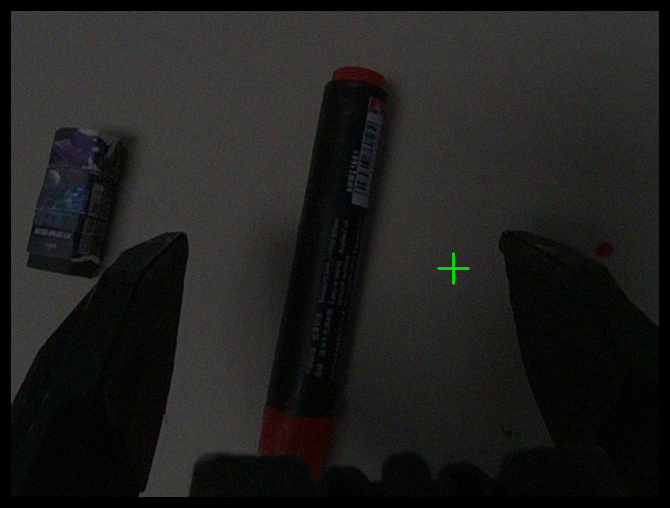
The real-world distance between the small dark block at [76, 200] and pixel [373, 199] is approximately 9 centimetres.
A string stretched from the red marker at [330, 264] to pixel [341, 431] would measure 5 centimetres.
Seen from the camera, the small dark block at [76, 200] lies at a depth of 15 centimetres.
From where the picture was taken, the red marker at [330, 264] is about 14 centimetres away.
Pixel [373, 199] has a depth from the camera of 15 centimetres.
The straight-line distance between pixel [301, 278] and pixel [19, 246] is 9 centimetres.
